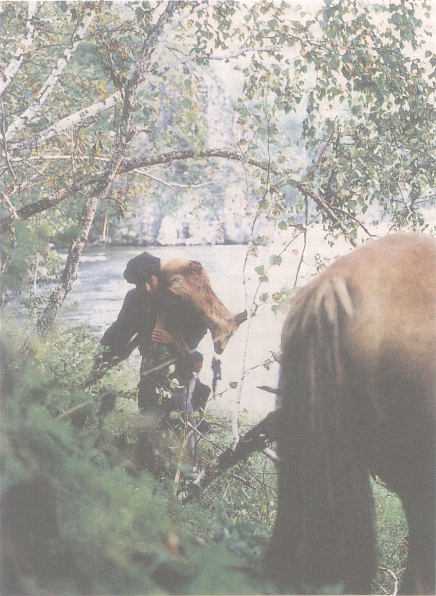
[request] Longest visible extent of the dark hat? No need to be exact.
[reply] Around 0.3 m long.
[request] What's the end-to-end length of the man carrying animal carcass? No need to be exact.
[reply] Probably 1.5 m.
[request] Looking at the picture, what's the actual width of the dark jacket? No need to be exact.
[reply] Roughly 0.5 m.
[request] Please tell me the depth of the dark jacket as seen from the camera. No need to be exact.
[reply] Its depth is about 4.8 m.
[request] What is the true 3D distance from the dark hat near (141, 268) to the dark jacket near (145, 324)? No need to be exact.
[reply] They're about 0.4 m apart.
